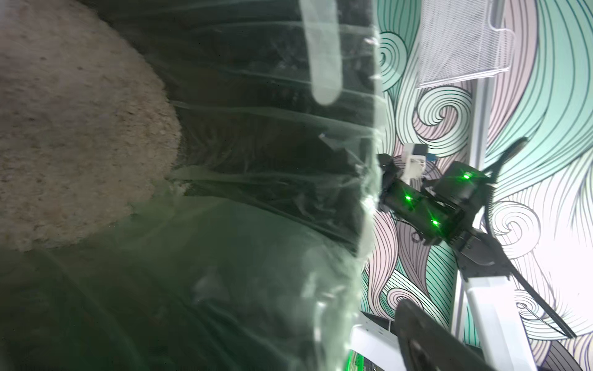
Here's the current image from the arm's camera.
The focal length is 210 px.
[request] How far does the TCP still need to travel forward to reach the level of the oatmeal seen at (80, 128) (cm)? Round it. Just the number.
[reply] 11
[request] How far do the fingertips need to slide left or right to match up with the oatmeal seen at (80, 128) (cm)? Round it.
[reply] left 17
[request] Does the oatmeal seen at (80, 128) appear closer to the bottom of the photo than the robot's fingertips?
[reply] no
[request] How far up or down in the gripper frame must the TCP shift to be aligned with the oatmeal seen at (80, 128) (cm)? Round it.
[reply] up 5
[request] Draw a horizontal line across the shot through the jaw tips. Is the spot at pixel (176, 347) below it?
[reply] yes
